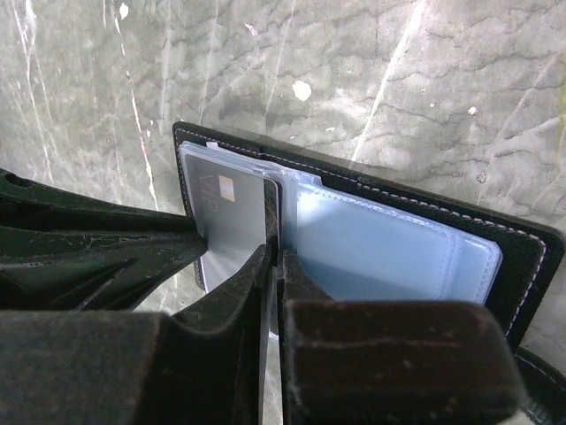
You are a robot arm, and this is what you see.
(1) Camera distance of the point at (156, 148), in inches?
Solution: 7.7 in
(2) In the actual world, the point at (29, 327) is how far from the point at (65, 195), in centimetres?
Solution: 13.8 cm
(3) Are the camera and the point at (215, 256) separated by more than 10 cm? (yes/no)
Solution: Yes
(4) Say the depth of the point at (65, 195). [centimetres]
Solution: 14.9 cm
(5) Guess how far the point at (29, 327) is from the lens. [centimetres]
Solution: 3.3 cm
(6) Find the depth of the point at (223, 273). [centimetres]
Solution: 18.5 cm
